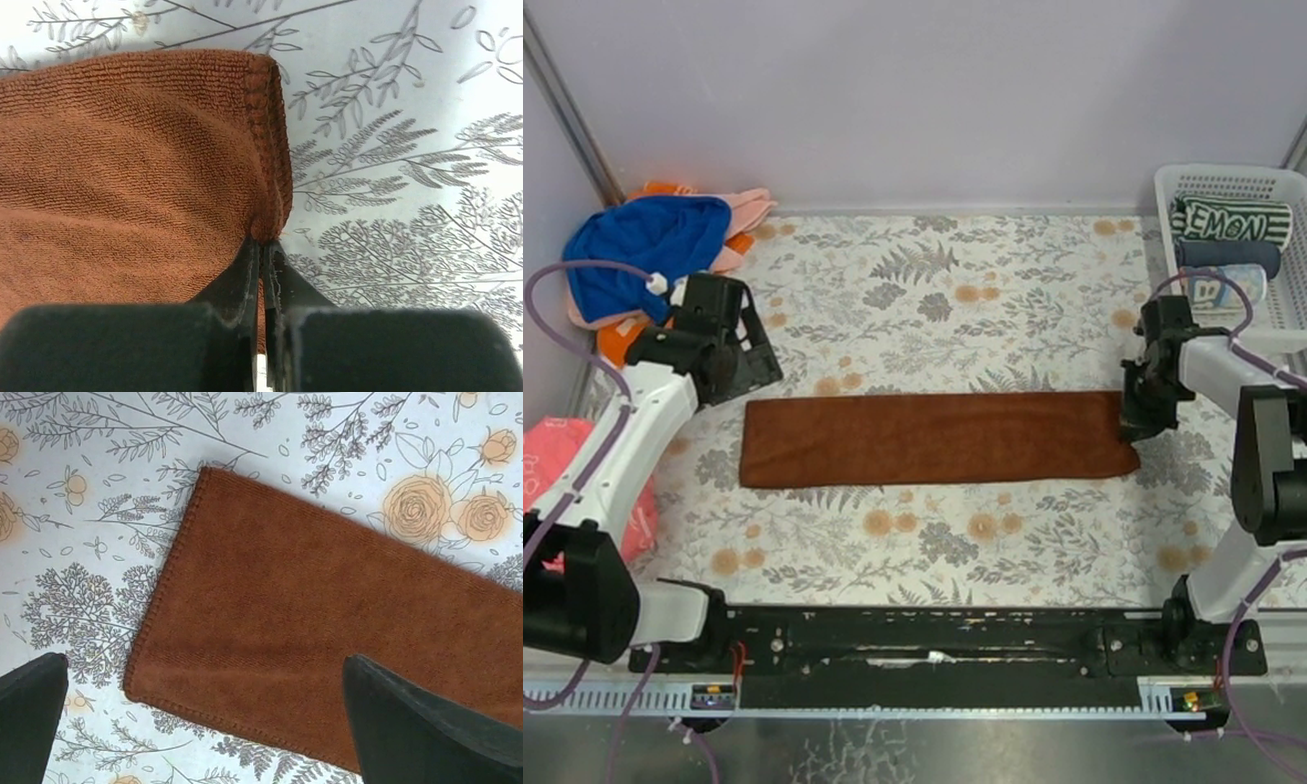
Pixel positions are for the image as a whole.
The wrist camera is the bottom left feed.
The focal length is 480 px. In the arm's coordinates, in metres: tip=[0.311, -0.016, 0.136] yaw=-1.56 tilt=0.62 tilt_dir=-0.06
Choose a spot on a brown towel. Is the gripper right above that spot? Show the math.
Brown towel: at (359, 619)
Where the gripper would land: (196, 581)
Offset right in the image ≈ 0.097 m
Offset up in the image ≈ -0.023 m
Image right, in the arm's axes = (cos(yaw), sin(yaw)) = (cos(-1.56), sin(-1.56)) = (0.011, -1.000)
Image up, in the arm's axes = (-sin(yaw), cos(yaw)) = (1.000, 0.011)
Move = offset right * image right + offset up * image up = 0.097 * (0.011, -1.000) + (-0.023) * (1.000, 0.011) = (-0.022, -0.097) m
Target = tip + move = (0.311, -0.016) + (-0.022, -0.097) = (0.289, -0.113) m
Length of the move = sqrt((-0.022)^2 + (-0.097)^2) = 0.099 m
Lined up (within 0.02 m)? 0.099 >= 0.02, so no
